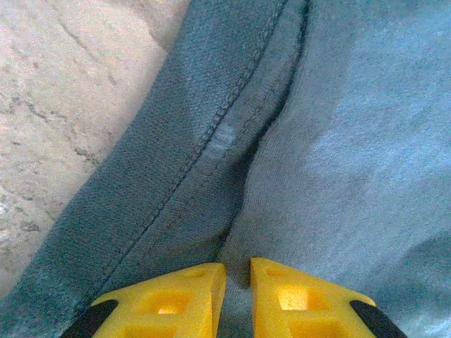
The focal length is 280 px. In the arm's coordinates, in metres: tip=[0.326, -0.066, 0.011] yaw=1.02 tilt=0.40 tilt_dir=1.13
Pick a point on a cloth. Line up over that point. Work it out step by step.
Cloth: pixel (340, 196)
Where the gripper would land: (232, 273)
Gap right in the picture ≈ 0.039 m
Gap up in the picture ≈ 0.022 m
Picture right, in the arm's axes = (cos(yaw), sin(yaw)) = (cos(1.02), sin(1.02)) = (0.523, 0.852)
Picture up, in the arm's axes = (-sin(yaw), cos(yaw)) = (-0.852, 0.523)
Move = gap right × picture right + gap up × picture up = 0.039 × (0.523, 0.852) + 0.022 × (-0.852, 0.523) = (0.002, 0.045) m
Target = tip + move = (0.326, -0.066) + (0.002, 0.045) = (0.328, -0.021) m
Distance to move = √(0.002² + 0.045²) = 0.045 m
Already lined up (within 0.02 m)? 0.045 ≥ 0.02, so no
